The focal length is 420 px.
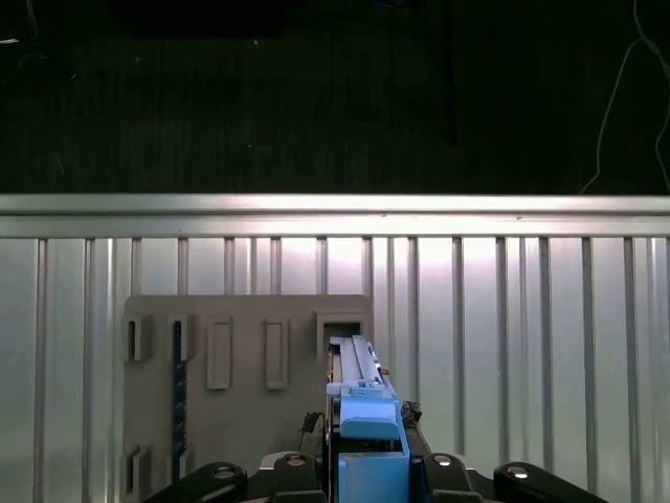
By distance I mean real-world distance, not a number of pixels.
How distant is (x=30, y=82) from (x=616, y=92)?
1.731 m

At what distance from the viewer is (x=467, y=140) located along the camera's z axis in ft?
4.008

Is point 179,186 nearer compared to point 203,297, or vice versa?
point 203,297

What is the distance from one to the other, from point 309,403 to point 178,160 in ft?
3.324

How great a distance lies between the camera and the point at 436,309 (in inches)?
14.28

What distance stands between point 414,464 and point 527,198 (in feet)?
1.027

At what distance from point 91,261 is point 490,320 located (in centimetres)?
35.0

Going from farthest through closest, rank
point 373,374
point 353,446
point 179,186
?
1. point 179,186
2. point 373,374
3. point 353,446

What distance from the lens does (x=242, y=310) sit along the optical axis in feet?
1.130

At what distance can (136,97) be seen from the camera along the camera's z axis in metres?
1.172

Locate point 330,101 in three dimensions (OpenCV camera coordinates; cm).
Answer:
(-1.5, -45.0, 120.0)

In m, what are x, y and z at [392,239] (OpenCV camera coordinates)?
(0.050, -0.015, 0.364)

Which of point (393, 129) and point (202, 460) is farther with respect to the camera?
point (393, 129)

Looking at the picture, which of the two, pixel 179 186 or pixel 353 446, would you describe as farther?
pixel 179 186

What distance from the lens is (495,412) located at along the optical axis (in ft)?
1.186

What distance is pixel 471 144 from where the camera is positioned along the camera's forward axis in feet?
4.010

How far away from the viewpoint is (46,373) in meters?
0.345

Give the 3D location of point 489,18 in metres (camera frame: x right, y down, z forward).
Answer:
(0.468, -0.722, 1.244)

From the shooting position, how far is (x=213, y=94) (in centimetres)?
118.2

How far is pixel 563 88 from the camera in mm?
1250

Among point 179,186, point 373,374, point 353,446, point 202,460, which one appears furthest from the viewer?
point 179,186

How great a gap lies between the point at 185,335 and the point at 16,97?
49.45 inches

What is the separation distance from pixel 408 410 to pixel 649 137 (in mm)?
1511
